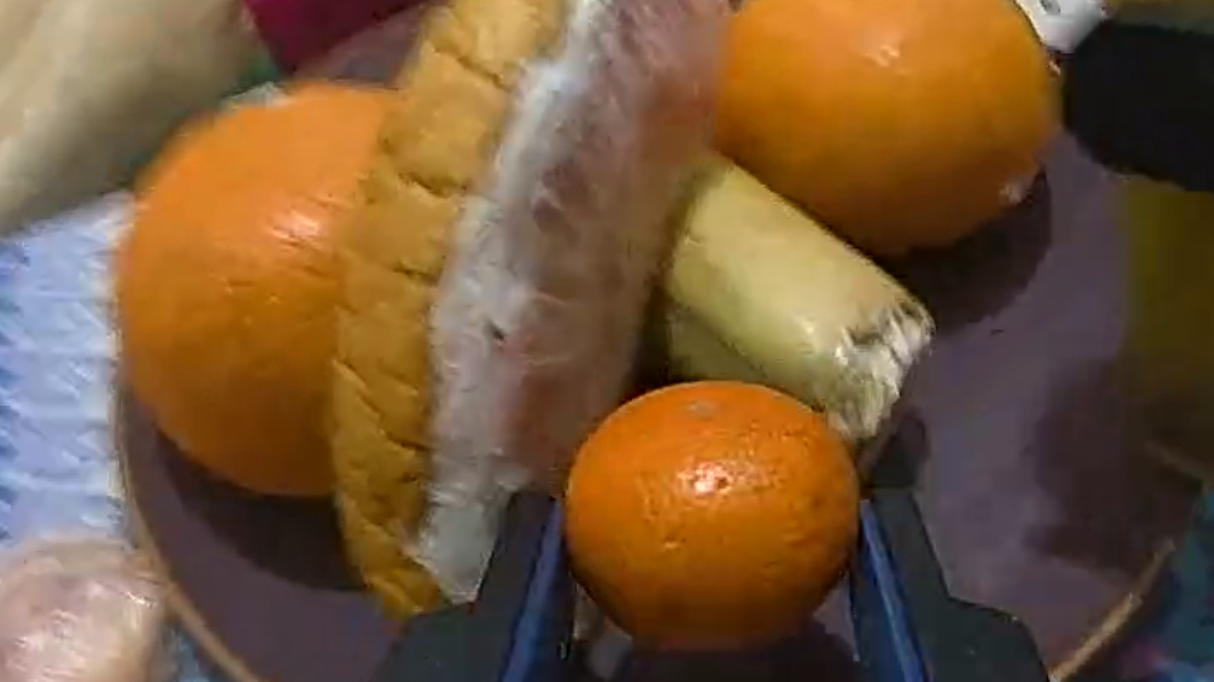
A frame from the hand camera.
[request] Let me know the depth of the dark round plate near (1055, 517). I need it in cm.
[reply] 15.4 centimetres
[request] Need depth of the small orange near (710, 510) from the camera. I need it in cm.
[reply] 10.6 centimetres
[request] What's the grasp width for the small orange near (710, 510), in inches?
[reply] 1.2 inches
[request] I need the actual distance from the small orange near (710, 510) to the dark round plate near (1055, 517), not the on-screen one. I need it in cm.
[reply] 7.3 centimetres
